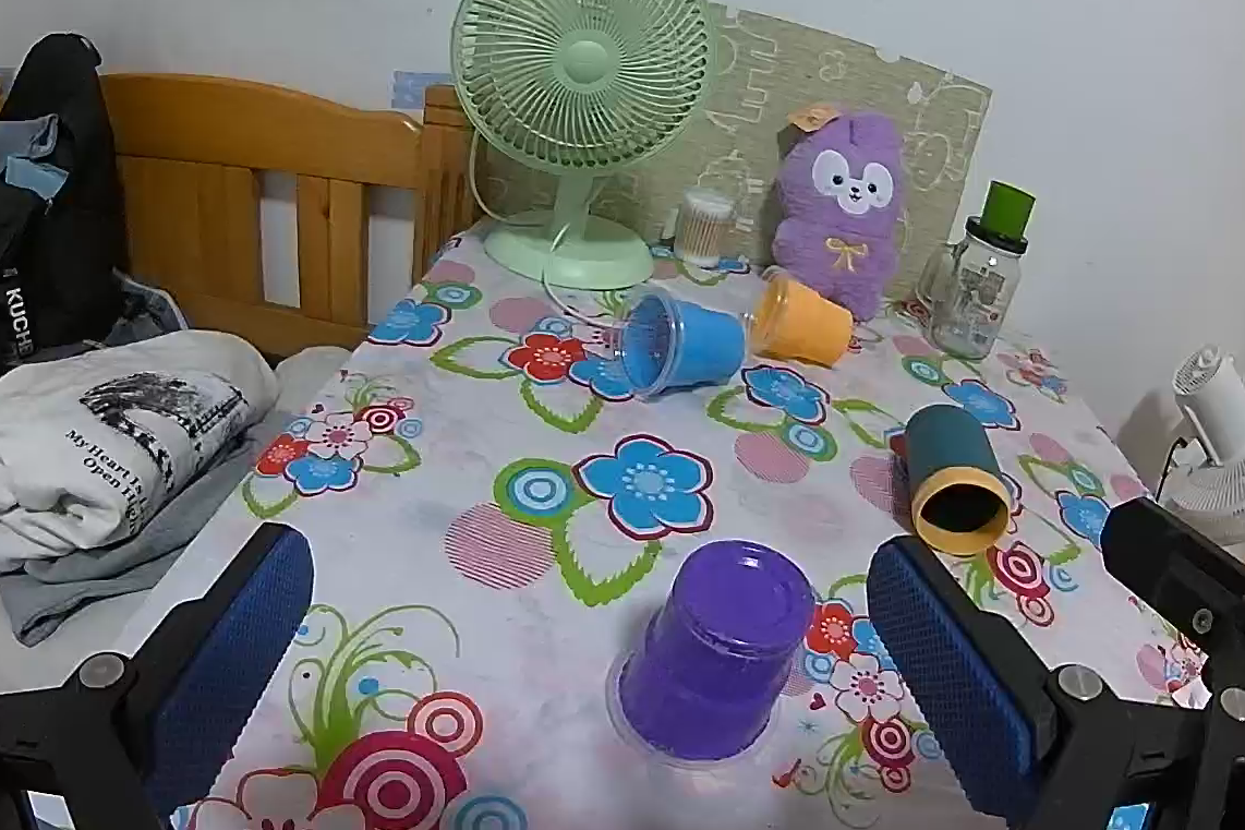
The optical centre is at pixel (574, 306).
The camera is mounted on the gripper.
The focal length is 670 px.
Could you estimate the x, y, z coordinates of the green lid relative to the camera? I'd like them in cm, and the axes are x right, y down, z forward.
(42.6, -12.8, 57.4)
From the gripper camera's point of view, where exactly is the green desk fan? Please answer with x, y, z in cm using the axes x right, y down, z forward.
(-0.4, -19.1, 51.4)
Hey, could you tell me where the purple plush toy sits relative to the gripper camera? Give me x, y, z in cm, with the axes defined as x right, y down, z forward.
(26.3, -13.3, 64.3)
